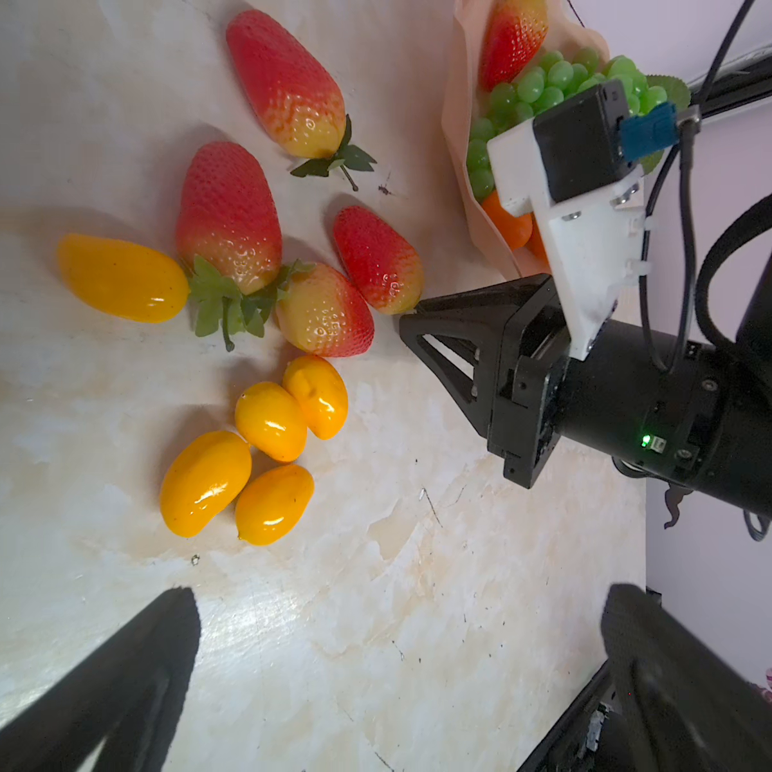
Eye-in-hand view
(1) How far in front of the end effector tip, along its axis, is the fruit bowl at <568, 36> (inches)?
Solution: 14.3 inches
(2) Tell me the horizontal and vertical moves to align the end effector with the fruit bowl at <568, 36>. Use inches.
Solution: right 5.5 inches, up 6.2 inches
(3) Is the small strawberry at <323, 314> less than 9 inches away from the gripper tips or not? Yes or no?
Solution: yes
